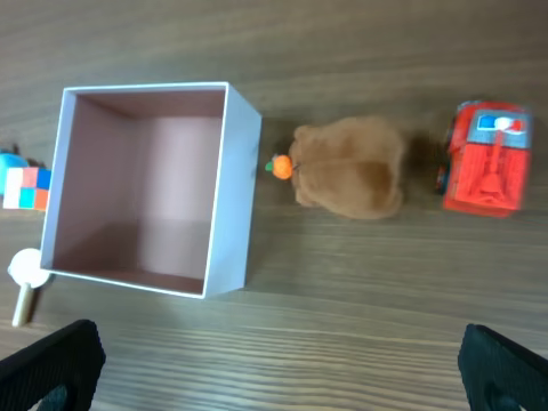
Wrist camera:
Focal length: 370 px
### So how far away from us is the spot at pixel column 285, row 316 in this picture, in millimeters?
Its depth is about 384 mm.

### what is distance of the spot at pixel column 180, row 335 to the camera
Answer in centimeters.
41.6 cm, roughly.

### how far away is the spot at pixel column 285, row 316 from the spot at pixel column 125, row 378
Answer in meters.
roughly 0.209 m

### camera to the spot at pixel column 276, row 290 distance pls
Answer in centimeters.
Close to 39.1 cm.

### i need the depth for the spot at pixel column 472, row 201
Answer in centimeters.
Depth: 28.6 cm.

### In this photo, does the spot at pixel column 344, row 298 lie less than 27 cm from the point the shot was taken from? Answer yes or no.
no

